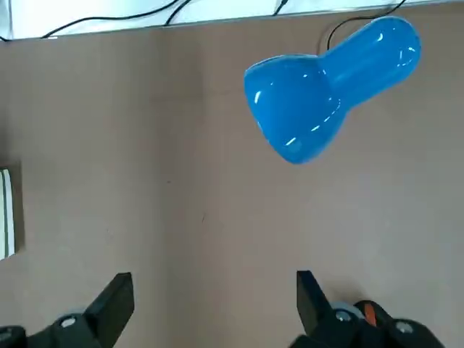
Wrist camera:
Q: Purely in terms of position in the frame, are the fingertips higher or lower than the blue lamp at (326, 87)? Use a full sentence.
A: In the frame, the fingertips appear lower than the blue lamp at (326, 87).
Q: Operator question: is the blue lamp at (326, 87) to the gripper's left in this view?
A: No.
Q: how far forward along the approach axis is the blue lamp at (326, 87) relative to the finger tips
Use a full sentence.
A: For the fingertips to be even with the blue lamp at (326, 87), the arm must advance 90 mm.
